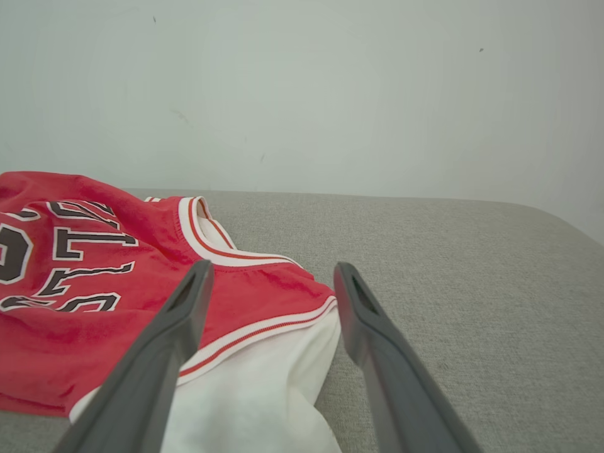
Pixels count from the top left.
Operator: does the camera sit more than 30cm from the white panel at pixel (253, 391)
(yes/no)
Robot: No.
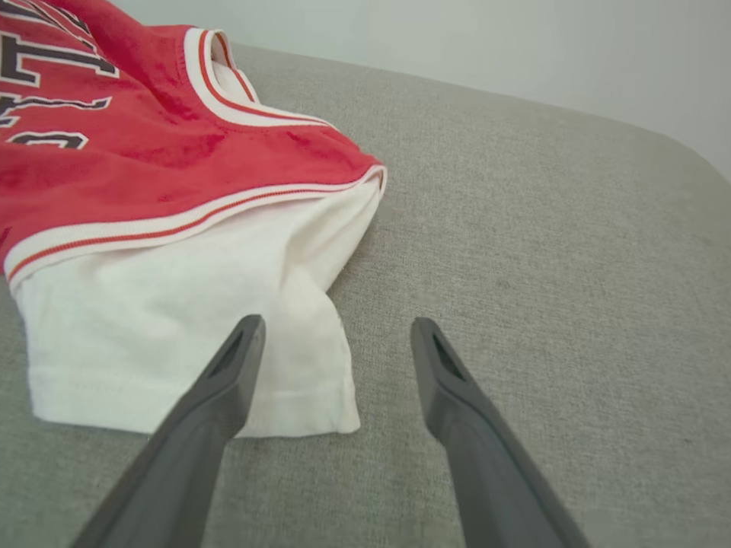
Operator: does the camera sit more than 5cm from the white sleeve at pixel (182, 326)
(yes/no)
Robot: Yes.
